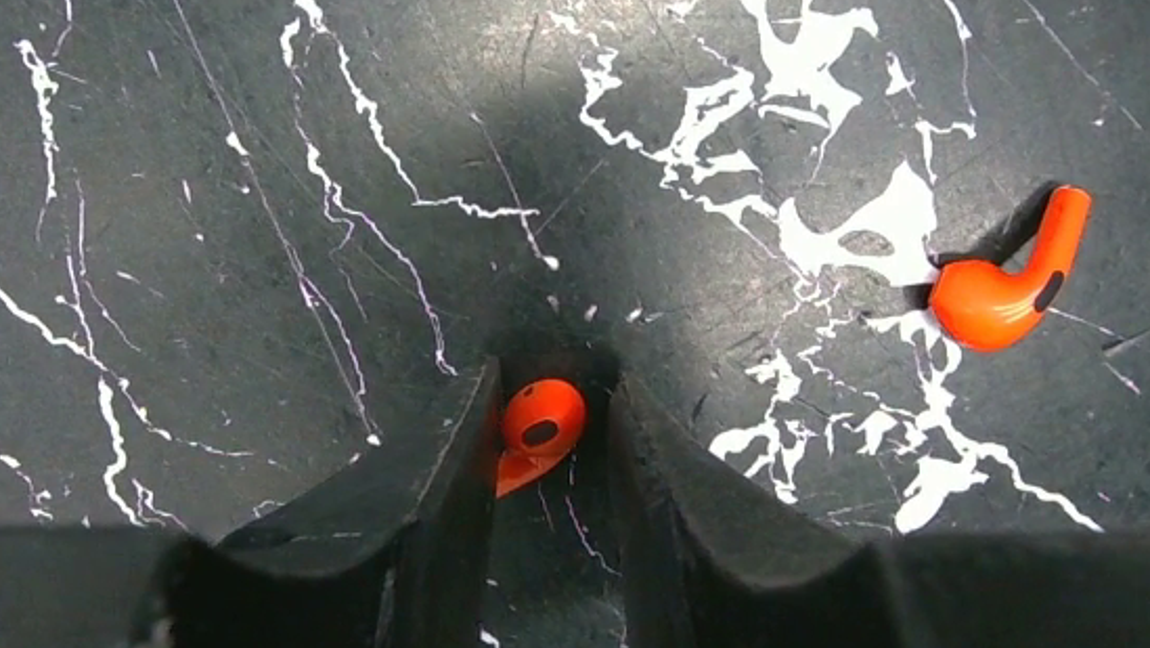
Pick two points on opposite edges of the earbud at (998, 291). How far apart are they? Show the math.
True size: about 2.7 cm
Edges: (944, 329), (1082, 234)
Size in pixels = sqrt((1082 - 944)^2 + (329 - 234)^2) = 168 px
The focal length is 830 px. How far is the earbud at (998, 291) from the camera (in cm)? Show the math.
Distance from the camera = focal length * true size / size in pixels = 830 * 2.7 / 168 = 13.3 cm
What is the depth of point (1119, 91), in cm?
14.0
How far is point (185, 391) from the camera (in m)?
0.153
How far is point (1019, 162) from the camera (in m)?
0.143
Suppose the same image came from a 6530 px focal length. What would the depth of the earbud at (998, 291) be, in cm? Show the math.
Distance from the camera = focal length * true size / size in pixels = 6530 * 2.7 / 168 = 104.9 cm
